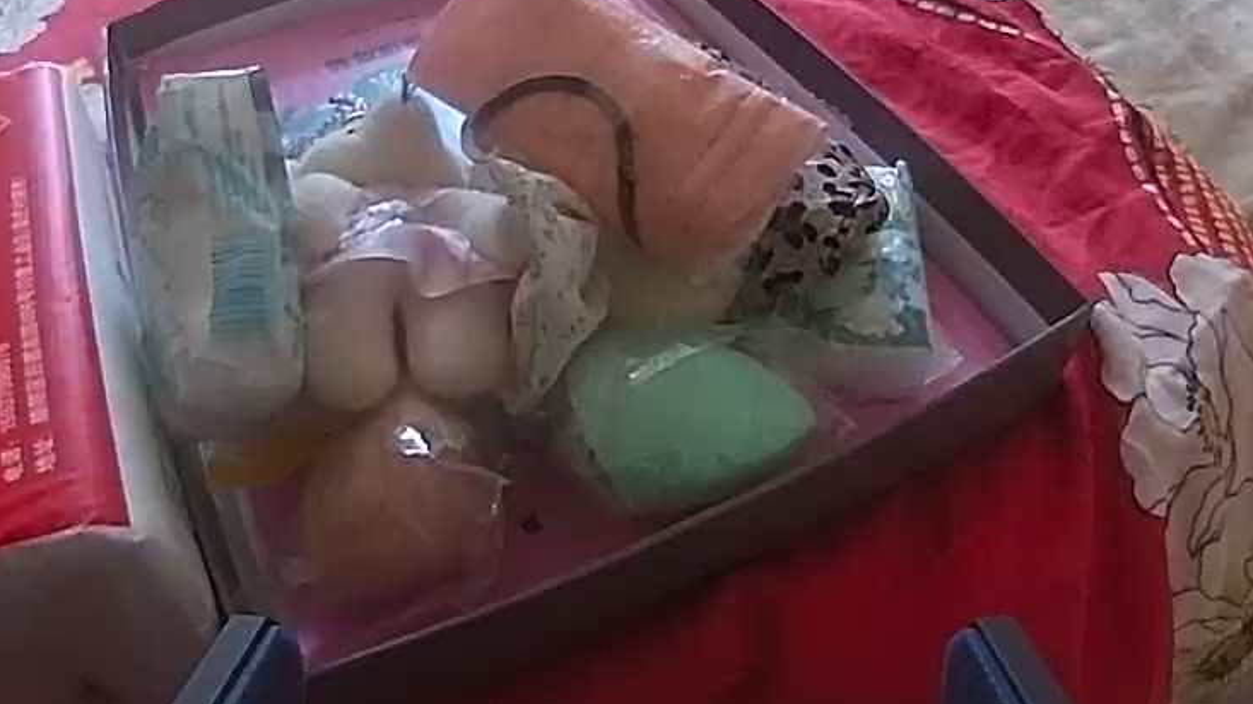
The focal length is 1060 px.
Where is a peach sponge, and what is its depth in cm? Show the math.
Location: (397, 501)
Edges: (384, 603), (428, 402)
Size in pixels = sqrt((428 - 384)^2 + (603 - 402)^2) = 206 px
Physical size ≈ 4.5 cm
Distance from the camera = focal length * physical size / size in pixels = 1060 * 4.5 / 206 = 23.2 cm
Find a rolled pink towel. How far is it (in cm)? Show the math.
Location: (653, 111)
Edges: (566, 186), (665, 24)
Size in pixels = sqrt((665 - 566)^2 + (186 - 24)^2) = 190 px
Physical size ≈ 4.3 cm
Distance from the camera = focal length * physical size / size in pixels = 1060 * 4.3 / 190 = 24.0 cm
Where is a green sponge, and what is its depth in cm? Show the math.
Location: (681, 419)
Edges: (594, 336), (744, 486)
Size in pixels = sqrt((744 - 594)^2 + (486 - 336)^2) = 212 px
Physical size ≈ 4.7 cm
Distance from the camera = focal length * physical size / size in pixels = 1060 * 4.7 / 212 = 23.5 cm
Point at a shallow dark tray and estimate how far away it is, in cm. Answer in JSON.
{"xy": [905, 163], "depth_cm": 31.0}
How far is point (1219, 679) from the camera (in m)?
0.310
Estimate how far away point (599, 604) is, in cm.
22.9
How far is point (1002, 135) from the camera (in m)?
0.355
